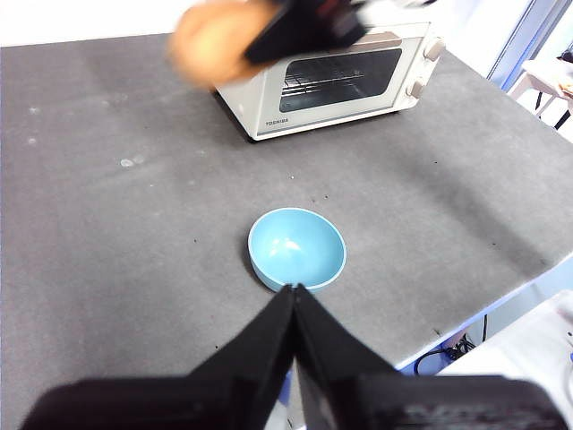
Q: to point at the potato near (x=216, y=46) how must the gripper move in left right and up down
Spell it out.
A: left five centimetres, up eight centimetres
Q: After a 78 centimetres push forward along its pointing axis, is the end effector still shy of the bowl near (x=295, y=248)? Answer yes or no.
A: no
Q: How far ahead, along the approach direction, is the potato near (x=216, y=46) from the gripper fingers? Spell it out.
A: seventeen centimetres
